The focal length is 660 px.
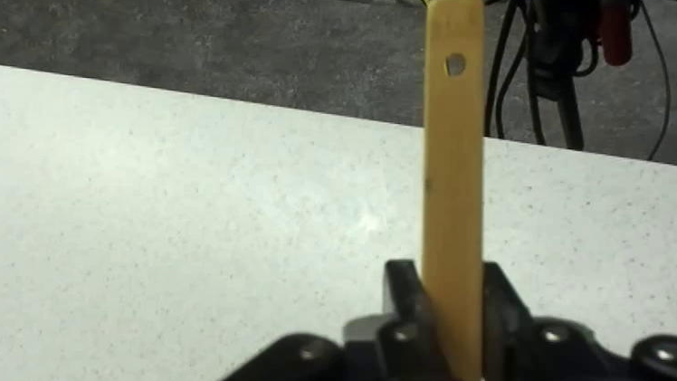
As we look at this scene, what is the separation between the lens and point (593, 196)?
0.305m

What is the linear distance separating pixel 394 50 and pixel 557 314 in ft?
4.443

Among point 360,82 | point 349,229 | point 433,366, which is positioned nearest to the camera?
point 433,366

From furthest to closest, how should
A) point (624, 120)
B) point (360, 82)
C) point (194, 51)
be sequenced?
1. point (194, 51)
2. point (360, 82)
3. point (624, 120)

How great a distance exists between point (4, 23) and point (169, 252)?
2438 mm

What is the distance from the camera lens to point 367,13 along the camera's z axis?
1676mm

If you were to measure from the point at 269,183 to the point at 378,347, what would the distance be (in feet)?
0.890

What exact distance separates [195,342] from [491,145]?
0.191 meters

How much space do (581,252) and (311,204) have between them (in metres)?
0.143

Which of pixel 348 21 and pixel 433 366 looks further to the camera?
pixel 348 21

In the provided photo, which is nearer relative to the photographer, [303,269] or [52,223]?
[303,269]

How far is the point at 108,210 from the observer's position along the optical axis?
0.435 meters

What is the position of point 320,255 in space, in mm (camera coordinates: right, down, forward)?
(-10, 35, 352)

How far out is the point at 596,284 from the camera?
0.288 meters

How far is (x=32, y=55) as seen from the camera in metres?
2.284

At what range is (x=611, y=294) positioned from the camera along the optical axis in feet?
0.932

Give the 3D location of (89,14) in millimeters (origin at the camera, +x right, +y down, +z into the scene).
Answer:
(-838, -589, 2231)

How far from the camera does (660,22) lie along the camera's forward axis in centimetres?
133.5

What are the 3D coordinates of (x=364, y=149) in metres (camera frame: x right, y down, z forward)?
(0.014, -0.022, 0.369)

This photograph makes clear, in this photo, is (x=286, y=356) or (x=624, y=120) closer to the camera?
(x=286, y=356)

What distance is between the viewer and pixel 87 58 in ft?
7.024

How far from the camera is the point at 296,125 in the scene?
0.398m

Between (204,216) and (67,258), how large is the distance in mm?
108
